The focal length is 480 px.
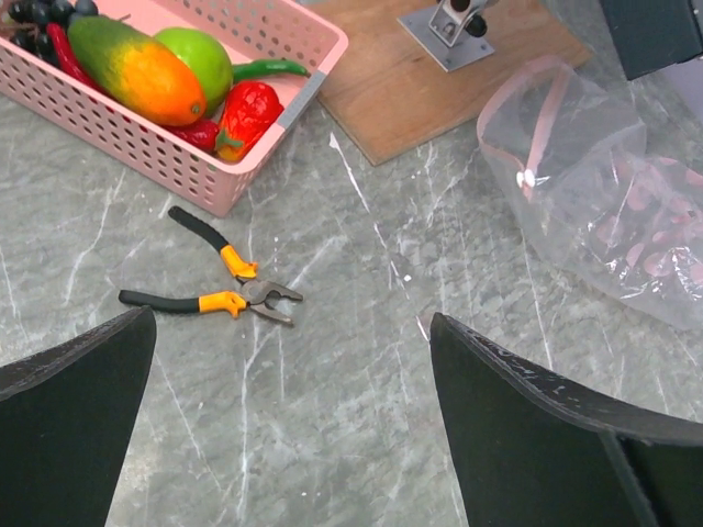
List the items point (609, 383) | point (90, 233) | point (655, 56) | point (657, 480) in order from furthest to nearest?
point (609, 383) > point (90, 233) > point (655, 56) > point (657, 480)

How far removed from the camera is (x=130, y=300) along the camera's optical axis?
0.347 metres

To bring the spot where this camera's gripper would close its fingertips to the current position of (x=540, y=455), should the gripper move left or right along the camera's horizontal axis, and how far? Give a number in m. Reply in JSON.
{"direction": "right", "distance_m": 0.050}

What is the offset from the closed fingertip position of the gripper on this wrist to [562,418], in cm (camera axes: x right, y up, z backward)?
(5.1, -0.5, 7.4)

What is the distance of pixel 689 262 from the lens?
1.851 feet

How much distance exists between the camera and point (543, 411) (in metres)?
0.079

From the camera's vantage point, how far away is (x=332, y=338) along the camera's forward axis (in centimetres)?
40.0

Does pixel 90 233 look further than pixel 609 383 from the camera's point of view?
No

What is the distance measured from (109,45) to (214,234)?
0.160 m

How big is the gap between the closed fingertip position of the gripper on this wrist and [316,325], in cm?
25.5

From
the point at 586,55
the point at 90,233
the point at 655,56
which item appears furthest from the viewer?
the point at 586,55

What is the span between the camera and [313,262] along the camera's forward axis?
16.79 inches

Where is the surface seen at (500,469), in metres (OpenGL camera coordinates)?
(0.029, -0.041, -0.096)

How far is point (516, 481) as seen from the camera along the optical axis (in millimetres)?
89

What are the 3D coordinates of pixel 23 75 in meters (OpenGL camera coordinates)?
(-0.259, 0.149, -0.352)

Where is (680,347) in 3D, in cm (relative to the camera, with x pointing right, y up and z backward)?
(34.7, -8.9, -52.9)

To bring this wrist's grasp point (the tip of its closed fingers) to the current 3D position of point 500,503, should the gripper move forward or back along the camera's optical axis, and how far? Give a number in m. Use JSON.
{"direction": "back", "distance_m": 0.052}

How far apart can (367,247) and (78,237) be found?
25.1cm

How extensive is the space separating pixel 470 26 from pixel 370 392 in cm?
44.9

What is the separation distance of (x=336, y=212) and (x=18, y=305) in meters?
0.277

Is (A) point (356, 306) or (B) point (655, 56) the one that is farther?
(A) point (356, 306)

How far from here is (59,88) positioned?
0.345 m

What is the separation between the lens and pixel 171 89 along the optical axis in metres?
0.331

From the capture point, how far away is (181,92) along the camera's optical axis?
335mm

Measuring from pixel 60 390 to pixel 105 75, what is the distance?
1.044 feet

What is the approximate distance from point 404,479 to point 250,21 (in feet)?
1.469

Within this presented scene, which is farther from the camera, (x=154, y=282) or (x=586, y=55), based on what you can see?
(x=586, y=55)
